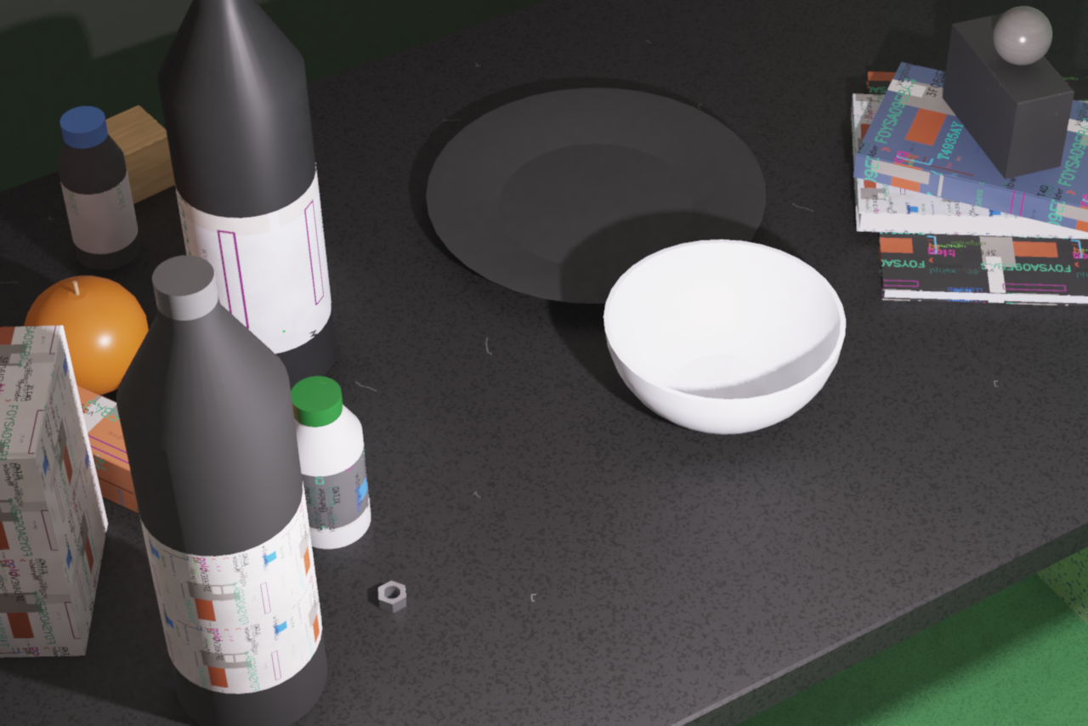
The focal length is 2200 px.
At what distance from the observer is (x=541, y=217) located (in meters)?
1.570

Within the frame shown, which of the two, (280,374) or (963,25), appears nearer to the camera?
(280,374)

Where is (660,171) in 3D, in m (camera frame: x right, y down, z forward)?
(0.085, -0.140, 1.606)

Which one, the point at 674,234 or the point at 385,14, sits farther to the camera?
the point at 385,14

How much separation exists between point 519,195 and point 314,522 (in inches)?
14.02

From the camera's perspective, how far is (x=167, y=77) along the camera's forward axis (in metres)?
1.300

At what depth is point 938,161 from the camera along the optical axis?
153.9 cm

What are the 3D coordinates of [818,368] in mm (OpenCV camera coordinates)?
(178, 4, 1419)

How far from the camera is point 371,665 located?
4.216ft

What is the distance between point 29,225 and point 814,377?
590 mm

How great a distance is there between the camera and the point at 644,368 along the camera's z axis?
1.443 m

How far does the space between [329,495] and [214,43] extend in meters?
0.275

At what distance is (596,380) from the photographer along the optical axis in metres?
1.455

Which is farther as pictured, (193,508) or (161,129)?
(161,129)

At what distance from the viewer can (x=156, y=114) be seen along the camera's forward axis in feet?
6.527

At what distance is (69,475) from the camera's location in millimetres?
1260

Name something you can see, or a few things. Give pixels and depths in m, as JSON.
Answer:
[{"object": "bottle", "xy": [223, 507], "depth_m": 1.118}]

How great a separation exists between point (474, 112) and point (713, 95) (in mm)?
183
